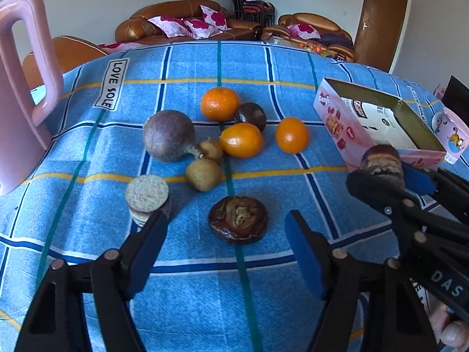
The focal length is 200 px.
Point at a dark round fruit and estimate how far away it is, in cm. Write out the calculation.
Pixel: (250, 115)
Edge pixels: (237, 109), (266, 120)
Apparent span = sqrt((266 - 237)^2 + (120 - 109)^2) = 31 px
Actual span ≈ 3.5 cm
Depth = focal length * actual span / apparent span = 200 * 3.5 / 31 = 22.6 cm
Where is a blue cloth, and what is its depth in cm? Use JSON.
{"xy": [199, 293], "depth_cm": 10.7}
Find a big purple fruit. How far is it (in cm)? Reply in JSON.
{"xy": [168, 140], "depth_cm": 15.9}
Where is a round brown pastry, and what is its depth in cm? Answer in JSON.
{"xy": [238, 220], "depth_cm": 12.8}
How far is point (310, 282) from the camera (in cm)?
6.8
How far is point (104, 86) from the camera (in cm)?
24.5
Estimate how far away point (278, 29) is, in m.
2.732
